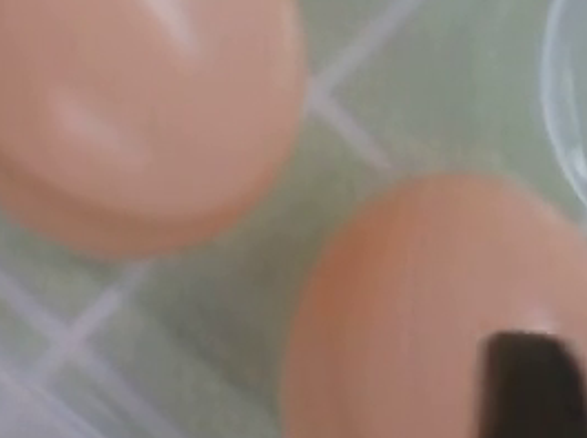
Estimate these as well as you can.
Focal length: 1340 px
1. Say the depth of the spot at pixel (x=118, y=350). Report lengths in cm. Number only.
17.9
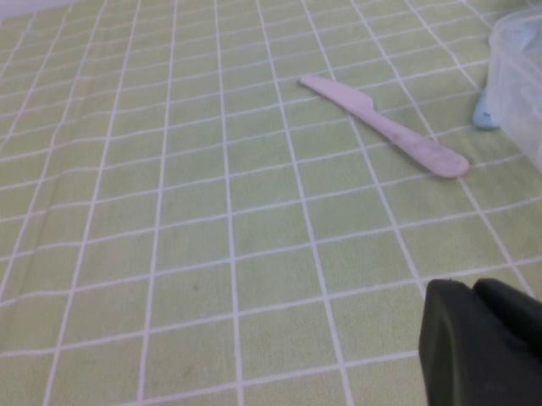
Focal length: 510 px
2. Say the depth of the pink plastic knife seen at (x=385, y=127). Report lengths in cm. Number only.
33.7
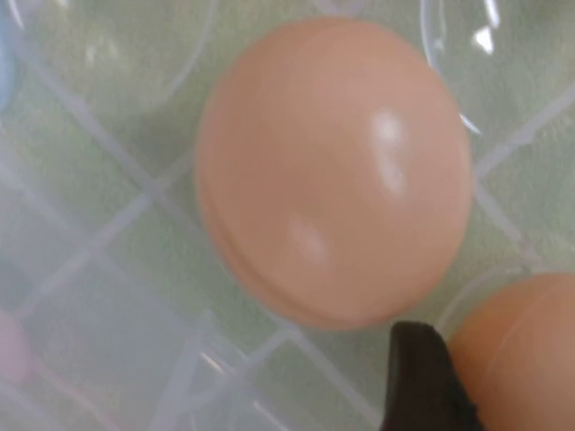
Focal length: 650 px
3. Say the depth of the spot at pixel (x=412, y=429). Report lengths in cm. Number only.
7.6
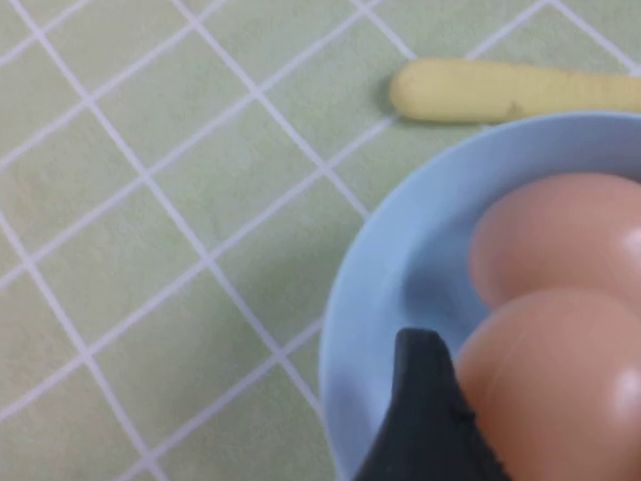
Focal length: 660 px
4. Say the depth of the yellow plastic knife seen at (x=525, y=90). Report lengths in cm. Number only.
20.8
